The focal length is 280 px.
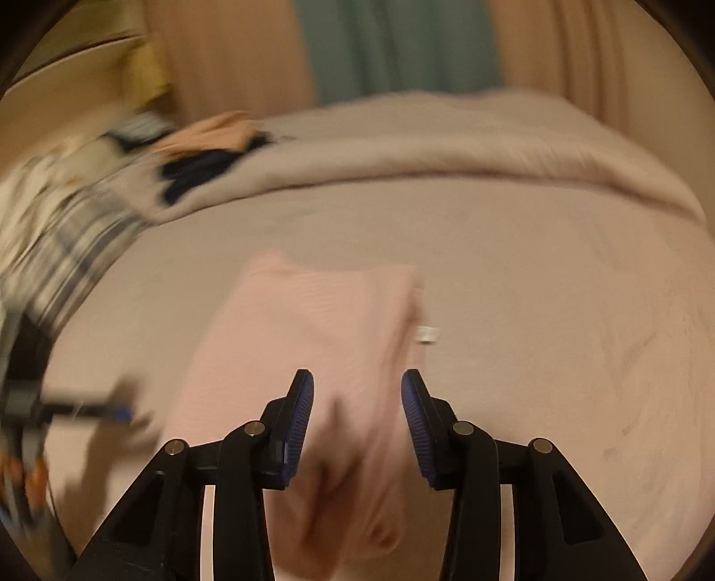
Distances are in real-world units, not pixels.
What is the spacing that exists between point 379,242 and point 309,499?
23.7cm

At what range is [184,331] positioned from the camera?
9.81 inches

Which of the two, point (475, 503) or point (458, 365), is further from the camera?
point (458, 365)

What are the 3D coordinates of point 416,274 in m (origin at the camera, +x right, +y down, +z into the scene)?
(0.052, -0.028, 0.237)

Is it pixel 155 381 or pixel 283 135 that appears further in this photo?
pixel 283 135

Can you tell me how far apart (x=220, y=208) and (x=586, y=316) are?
61.6 centimetres

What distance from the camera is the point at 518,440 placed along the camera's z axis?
12.5 centimetres

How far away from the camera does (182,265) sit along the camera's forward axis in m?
0.363

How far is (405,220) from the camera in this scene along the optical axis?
0.302 m

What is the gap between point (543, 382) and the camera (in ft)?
0.472

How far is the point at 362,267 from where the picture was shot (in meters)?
0.255

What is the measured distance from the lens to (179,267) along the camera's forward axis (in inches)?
14.20

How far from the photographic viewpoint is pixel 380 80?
2.704 feet

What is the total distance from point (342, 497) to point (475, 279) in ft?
0.632

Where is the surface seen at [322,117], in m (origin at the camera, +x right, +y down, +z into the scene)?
(-0.110, -0.592, 0.713)

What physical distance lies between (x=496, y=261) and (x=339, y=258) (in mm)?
152

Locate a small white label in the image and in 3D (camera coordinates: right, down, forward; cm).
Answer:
[426, 334], at (5.0, 2.0, 19.2)

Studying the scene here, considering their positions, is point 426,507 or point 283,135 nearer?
point 426,507
